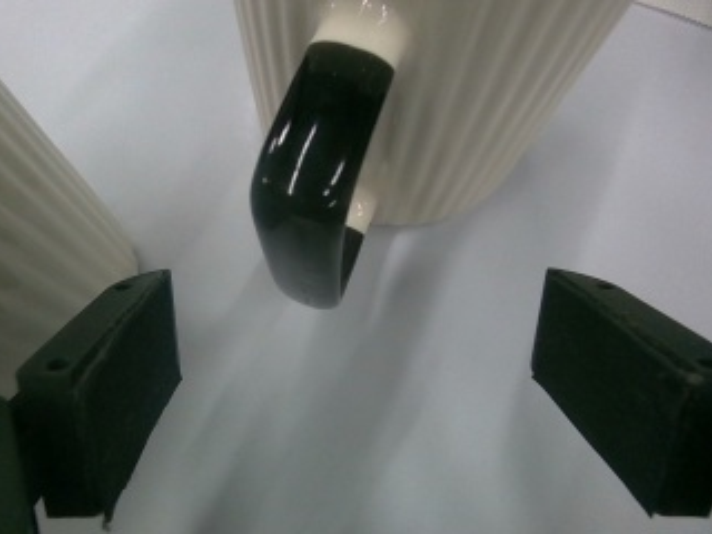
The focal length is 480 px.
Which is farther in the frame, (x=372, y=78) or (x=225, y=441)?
(x=225, y=441)

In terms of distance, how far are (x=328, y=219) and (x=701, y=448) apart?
0.190 ft

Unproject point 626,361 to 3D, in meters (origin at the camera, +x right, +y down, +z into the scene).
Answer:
(0.040, 0.014, 0.075)

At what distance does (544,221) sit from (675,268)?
0.133ft

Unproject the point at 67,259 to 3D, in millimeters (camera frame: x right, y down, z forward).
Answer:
(-59, -2, 94)

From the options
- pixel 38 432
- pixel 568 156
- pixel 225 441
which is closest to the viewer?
pixel 38 432

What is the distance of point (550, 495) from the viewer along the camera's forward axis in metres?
0.129

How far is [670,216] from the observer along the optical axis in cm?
16.2

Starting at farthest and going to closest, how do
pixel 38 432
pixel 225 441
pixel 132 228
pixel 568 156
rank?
pixel 568 156 → pixel 132 228 → pixel 225 441 → pixel 38 432

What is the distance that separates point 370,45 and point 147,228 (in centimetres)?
10.1

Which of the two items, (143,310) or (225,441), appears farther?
(225,441)

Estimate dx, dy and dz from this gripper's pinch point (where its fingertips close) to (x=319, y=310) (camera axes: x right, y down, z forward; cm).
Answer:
(-0.9, 0.5, 2.7)

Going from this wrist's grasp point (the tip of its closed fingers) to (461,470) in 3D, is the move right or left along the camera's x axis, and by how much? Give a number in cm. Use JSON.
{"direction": "right", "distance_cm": 2.9}

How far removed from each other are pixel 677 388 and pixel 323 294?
57 mm

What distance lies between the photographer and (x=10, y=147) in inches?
2.90

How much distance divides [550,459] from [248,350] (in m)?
0.086

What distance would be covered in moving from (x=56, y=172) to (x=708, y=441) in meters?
0.117

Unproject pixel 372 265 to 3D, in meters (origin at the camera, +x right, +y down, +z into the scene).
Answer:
(0.005, 0.000, 0.148)

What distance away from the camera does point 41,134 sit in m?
0.093

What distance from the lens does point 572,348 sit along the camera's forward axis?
87 millimetres

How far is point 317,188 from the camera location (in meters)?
0.067

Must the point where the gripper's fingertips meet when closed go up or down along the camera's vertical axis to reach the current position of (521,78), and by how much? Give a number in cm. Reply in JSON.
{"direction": "up", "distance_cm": 4.3}

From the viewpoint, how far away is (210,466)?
0.124 metres

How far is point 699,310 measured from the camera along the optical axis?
151 millimetres

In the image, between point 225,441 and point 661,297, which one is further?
point 661,297

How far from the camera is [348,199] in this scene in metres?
0.069

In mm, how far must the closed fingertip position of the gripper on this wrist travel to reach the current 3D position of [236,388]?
45
